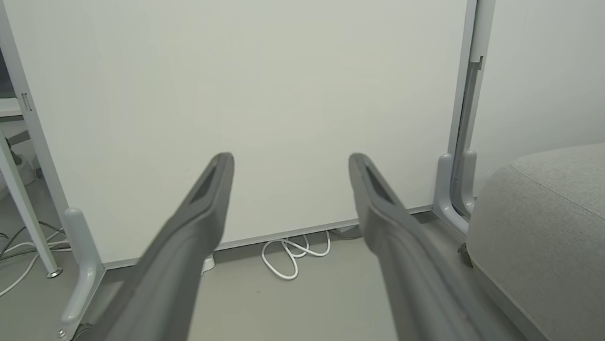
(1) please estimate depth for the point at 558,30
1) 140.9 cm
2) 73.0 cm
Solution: 2
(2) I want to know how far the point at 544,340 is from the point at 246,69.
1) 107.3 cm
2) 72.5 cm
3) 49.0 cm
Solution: 2
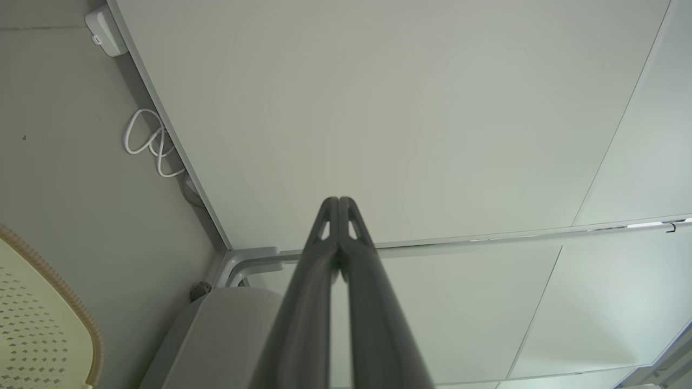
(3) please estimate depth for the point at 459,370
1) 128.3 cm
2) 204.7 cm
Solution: 1
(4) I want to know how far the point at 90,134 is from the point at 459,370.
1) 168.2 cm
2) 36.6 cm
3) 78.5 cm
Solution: 1
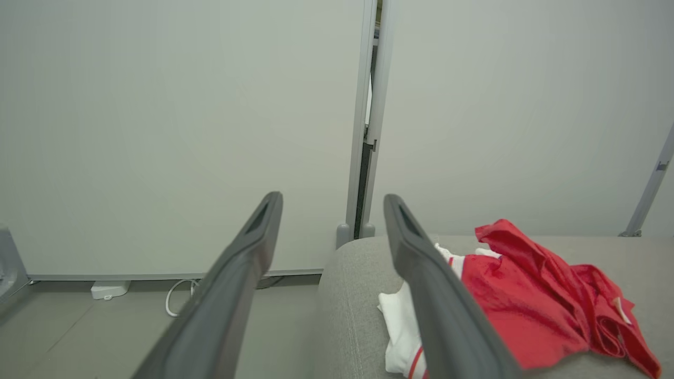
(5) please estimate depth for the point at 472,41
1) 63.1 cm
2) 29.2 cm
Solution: 1
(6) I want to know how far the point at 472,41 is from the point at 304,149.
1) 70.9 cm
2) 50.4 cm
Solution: 2
